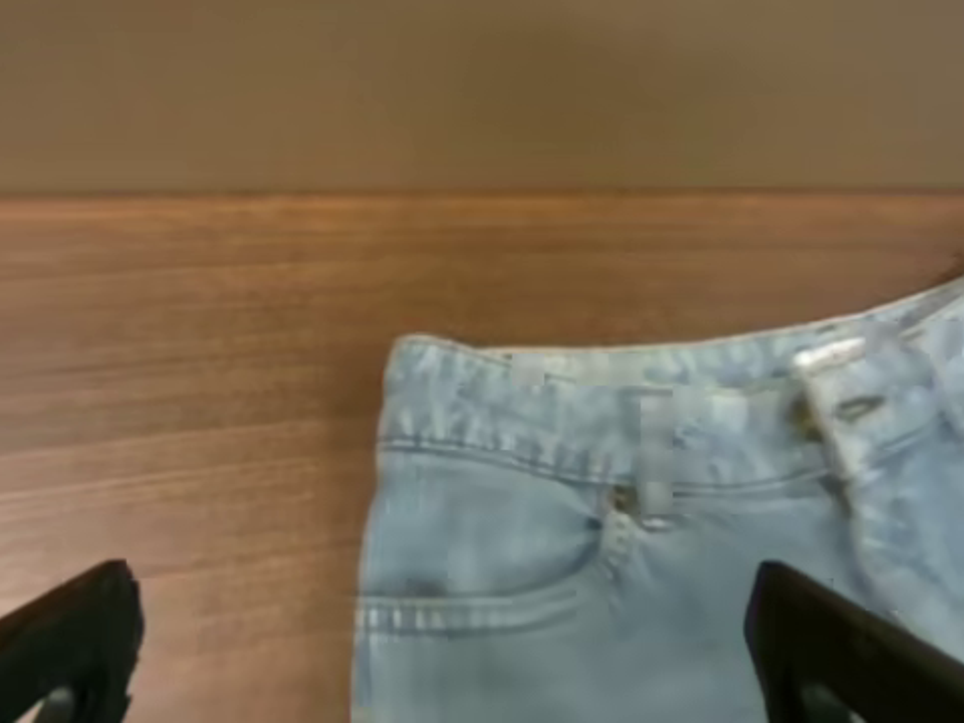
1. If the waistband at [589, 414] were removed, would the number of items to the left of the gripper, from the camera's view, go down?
No
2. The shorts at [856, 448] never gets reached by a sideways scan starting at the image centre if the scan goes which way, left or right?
Left
